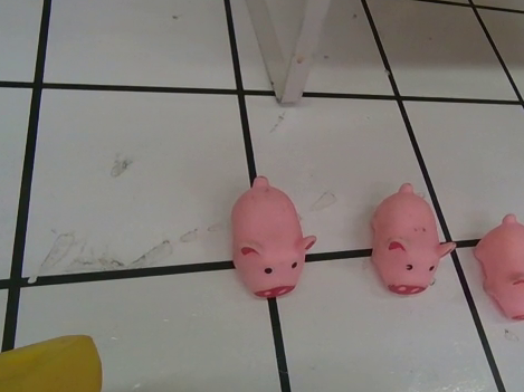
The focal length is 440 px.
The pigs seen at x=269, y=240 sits 4 inches from the gripper's fingertips.
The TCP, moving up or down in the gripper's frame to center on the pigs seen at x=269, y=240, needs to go 1 inch down.
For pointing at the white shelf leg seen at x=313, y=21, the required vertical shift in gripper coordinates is up.
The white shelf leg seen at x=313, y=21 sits 6 inches from the gripper's fingertips.
